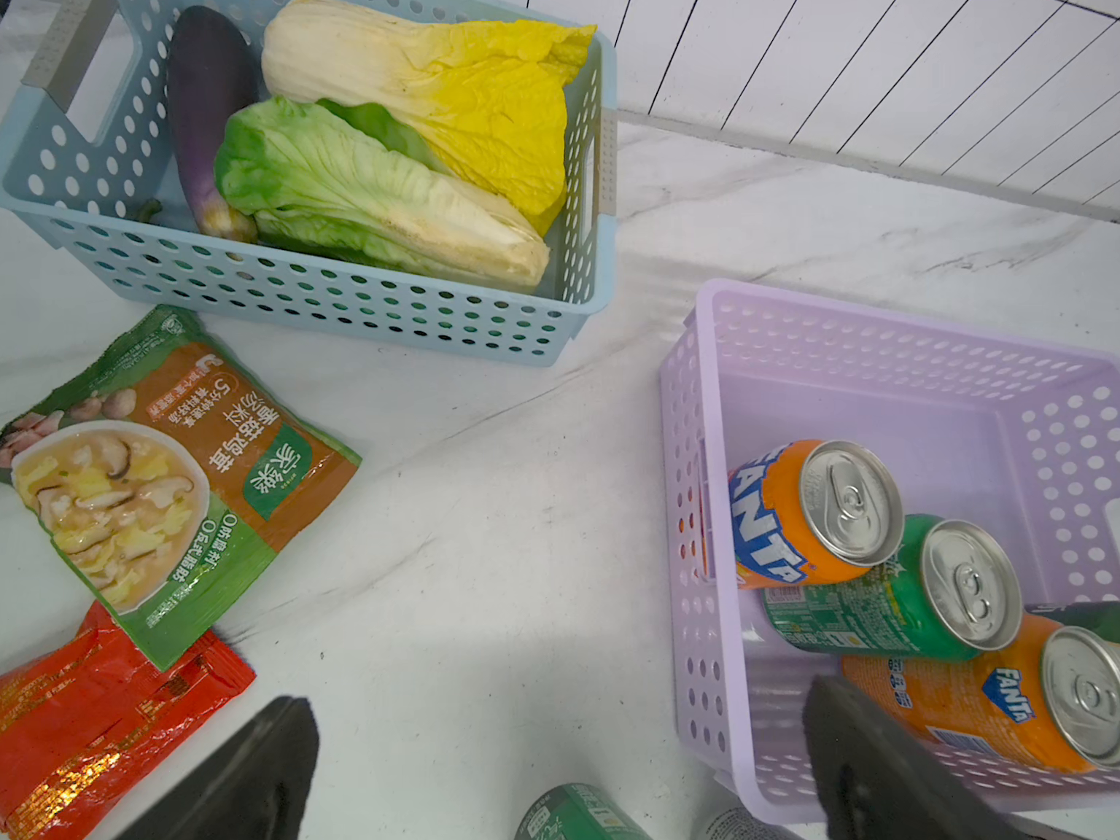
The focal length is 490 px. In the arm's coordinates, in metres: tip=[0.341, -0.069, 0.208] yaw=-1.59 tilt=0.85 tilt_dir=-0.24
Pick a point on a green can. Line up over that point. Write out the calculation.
Green can: pixel (938, 604)
Going straight down, the gripper lands at: (448, 658)
Gap right in the picture ≈ 0.202 m
Gap up in the picture ≈ 0.023 m
Picture right, in the arm's axes = (cos(yaw), sin(yaw)) = (cos(-1.59), sin(-1.59)) = (-0.019, -1.000)
Picture up, in the arm's axes = (-sin(yaw), cos(yaw)) = (1.000, -0.019)
Move = gap right * picture right + gap up * picture up = 0.202 * (-0.019, -1.000) + 0.023 * (1.000, -0.019) = (0.019, -0.202) m
Goal = tip + move = (0.341, -0.069) + (0.019, -0.202) = (0.360, -0.271) m
Distance to move = sqrt(0.019^2 + (-0.202)^2) = 0.203 m
Already lined up (within 0.02 m)? 0.203 >= 0.02, so no
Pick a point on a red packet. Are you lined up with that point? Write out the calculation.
Red packet: pixel (48, 744)
Going straight down, the gripper lands at: (448, 658)
Gap right in the picture ≈ -0.167 m
Gap up in the picture ≈ -0.027 m
Picture right, in the arm's axes = (cos(yaw), sin(yaw)) = (cos(-1.59), sin(-1.59)) = (-0.019, -1.000)
Picture up, in the arm's axes = (-sin(yaw), cos(yaw)) = (1.000, -0.019)
Move = gap right * picture right + gap up * picture up = -0.167 * (-0.019, -1.000) + (-0.027) * (1.000, -0.019) = (-0.024, 0.168) m
Goal = tip + move = (0.341, -0.069) + (-0.024, 0.168) = (0.317, 0.099) m
Distance to move = sqrt((-0.024)^2 + 0.168^2) = 0.170 m
Lined up (within 0.02 m)? 0.170 >= 0.02, so no
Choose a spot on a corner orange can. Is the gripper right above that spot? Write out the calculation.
Corner orange can: pixel (816, 500)
Going straight down, the gripper lands at: (448, 658)
Gap right in the picture ≈ 0.149 m
Gap up in the picture ≈ 0.064 m
Picture right, in the arm's axes = (cos(yaw), sin(yaw)) = (cos(-1.59), sin(-1.59)) = (-0.019, -1.000)
Picture up, in the arm's axes = (-sin(yaw), cos(yaw)) = (1.000, -0.019)
Move = gap right * picture right + gap up * picture up = 0.149 * (-0.019, -1.000) + 0.064 * (1.000, -0.019) = (0.061, -0.150) m
Goal = tip + move = (0.341, -0.069) + (0.061, -0.150) = (0.402, -0.219) m
Distance to move = sqrt(0.061^2 + (-0.150)^2) = 0.162 m
Lined up (within 0.02 m)? 0.162 >= 0.02, so no
